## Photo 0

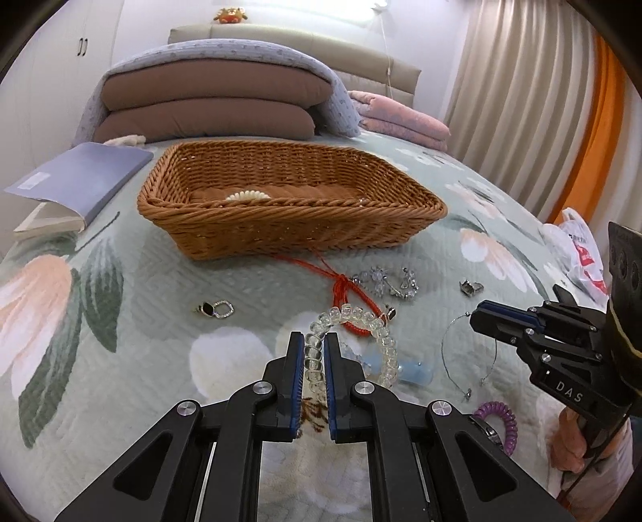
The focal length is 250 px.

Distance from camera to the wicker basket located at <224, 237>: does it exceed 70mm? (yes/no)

Yes

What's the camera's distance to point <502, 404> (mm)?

131mm

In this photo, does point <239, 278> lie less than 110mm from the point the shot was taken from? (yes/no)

No

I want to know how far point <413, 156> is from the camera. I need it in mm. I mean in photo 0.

823mm

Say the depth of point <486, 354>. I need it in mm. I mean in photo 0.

175mm

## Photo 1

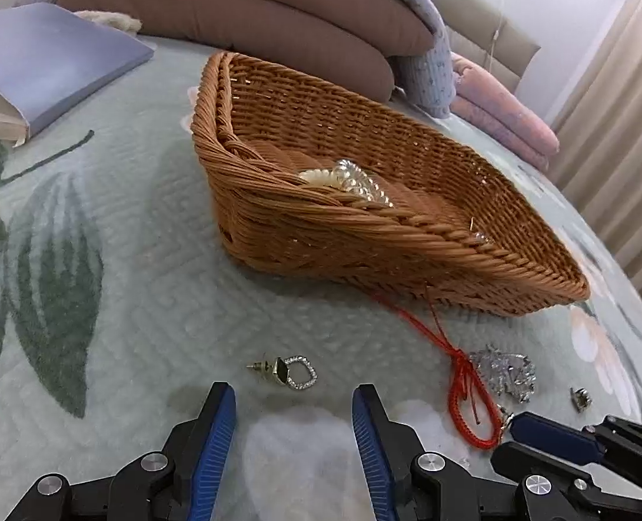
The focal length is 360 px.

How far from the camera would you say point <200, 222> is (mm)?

183mm

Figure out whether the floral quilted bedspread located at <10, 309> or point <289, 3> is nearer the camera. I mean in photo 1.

The floral quilted bedspread located at <10, 309>

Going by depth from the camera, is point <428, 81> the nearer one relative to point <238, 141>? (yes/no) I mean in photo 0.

No

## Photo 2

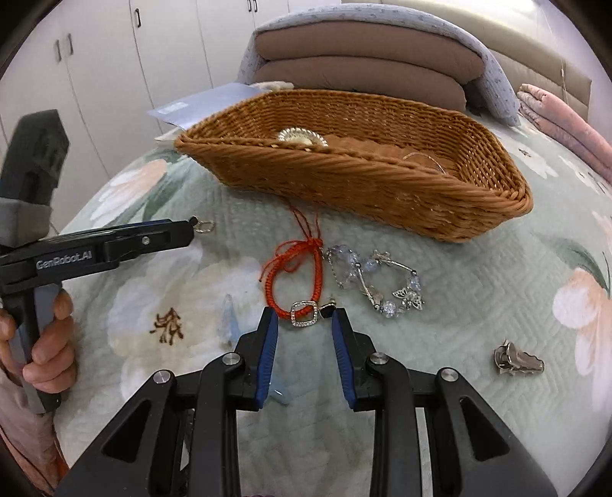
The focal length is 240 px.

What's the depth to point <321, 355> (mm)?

114mm

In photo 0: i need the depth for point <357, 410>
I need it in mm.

73mm

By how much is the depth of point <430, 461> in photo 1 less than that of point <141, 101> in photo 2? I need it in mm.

660mm

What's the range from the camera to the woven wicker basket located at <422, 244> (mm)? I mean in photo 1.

134mm

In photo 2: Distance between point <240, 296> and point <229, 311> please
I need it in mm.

12mm

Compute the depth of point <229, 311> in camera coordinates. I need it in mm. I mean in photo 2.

135mm

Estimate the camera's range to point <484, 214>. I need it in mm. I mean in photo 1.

327mm

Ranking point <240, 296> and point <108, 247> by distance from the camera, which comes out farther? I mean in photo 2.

Point <240, 296>

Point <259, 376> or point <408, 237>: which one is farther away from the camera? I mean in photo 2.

Point <408, 237>

